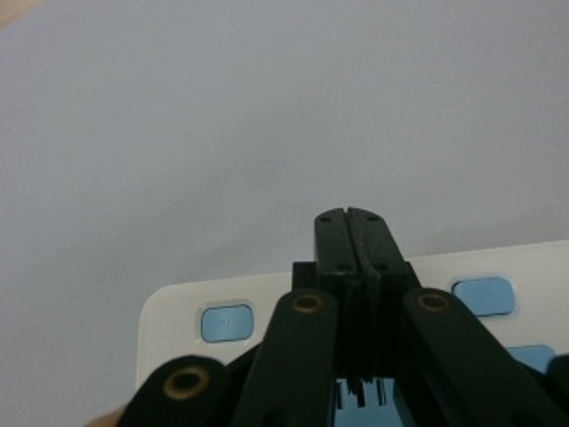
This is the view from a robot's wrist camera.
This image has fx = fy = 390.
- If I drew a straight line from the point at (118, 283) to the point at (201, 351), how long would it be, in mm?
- 69 mm.
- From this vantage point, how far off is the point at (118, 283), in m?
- 0.18 m.
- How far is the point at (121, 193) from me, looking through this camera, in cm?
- 20 cm.
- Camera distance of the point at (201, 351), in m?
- 0.13 m.
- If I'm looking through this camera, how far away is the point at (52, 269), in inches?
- 7 in.
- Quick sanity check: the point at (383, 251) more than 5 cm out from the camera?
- Yes.
